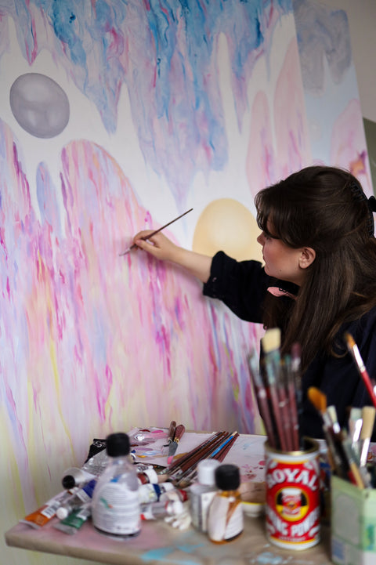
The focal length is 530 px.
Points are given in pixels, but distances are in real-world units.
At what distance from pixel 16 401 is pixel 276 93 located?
4.40 ft

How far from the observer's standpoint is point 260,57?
1.79 meters

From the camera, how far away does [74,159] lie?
1.25 metres

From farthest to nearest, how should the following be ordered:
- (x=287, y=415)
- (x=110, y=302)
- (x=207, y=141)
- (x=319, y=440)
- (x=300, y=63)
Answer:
(x=300, y=63)
(x=207, y=141)
(x=110, y=302)
(x=319, y=440)
(x=287, y=415)

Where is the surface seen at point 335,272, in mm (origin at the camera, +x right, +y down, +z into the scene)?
(326, -22, 1174)

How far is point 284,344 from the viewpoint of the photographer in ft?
3.96

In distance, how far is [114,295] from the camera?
1326 millimetres

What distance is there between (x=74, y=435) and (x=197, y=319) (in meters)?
0.51

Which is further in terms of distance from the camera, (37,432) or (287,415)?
(37,432)

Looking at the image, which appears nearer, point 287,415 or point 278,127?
point 287,415

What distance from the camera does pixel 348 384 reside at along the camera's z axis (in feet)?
3.58

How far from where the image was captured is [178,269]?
59.5 inches

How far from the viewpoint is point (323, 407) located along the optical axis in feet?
2.06

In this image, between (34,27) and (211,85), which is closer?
(34,27)

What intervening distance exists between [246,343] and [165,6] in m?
1.02

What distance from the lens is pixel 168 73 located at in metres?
1.49

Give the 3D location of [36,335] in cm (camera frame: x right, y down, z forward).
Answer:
(-33, 12, 115)

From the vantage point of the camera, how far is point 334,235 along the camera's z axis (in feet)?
3.83

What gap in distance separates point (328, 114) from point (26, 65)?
1.30 metres

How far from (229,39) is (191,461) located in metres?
1.32

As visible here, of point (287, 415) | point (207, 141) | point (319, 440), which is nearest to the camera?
point (287, 415)

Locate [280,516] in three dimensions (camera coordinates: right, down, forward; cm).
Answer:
(12, 29, 66)

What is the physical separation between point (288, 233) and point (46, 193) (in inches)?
21.5
